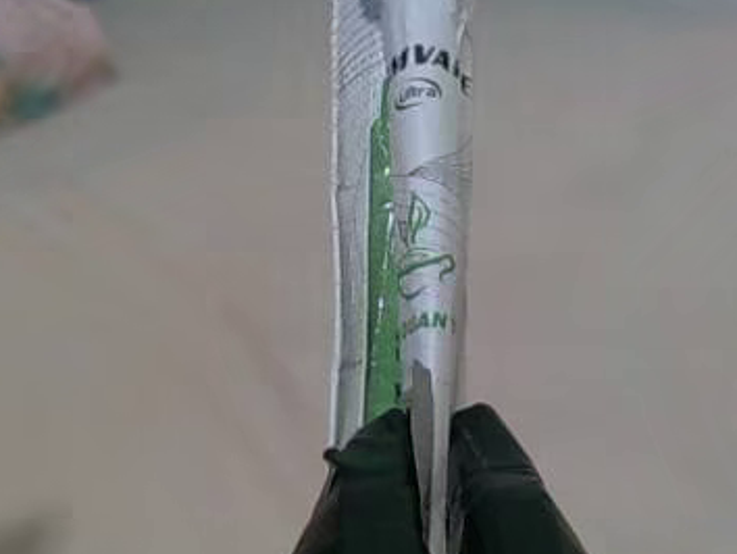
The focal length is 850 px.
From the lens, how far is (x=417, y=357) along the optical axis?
0.100 meters

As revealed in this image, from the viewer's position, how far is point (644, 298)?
0.413 meters

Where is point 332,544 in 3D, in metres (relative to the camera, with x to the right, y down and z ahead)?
(-0.003, 0.024, 0.074)

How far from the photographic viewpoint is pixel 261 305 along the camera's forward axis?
45.8 cm

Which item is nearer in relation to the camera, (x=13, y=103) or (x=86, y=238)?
(x=86, y=238)

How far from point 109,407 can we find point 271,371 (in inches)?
3.20

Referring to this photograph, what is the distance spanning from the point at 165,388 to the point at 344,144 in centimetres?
29.7

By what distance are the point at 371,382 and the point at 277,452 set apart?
0.260 m

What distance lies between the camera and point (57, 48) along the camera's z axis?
32.34 inches

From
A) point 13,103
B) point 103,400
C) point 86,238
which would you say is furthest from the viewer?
point 13,103

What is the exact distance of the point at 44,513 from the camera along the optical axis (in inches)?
13.71

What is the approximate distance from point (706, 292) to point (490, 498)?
1.200 feet

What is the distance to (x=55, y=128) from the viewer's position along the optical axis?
0.779 metres

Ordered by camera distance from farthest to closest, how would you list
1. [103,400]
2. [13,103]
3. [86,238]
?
1. [13,103]
2. [86,238]
3. [103,400]

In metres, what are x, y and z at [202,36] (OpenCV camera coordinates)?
(-0.177, -0.255, 0.914)

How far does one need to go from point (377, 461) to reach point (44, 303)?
0.458 meters

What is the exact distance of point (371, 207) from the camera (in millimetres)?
125

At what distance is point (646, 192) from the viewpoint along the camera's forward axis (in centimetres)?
50.1

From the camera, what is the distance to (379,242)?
119 mm

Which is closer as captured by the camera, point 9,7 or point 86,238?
point 86,238

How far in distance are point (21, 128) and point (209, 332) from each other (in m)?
0.457

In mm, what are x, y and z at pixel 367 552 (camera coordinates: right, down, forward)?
(0, 24, 70)
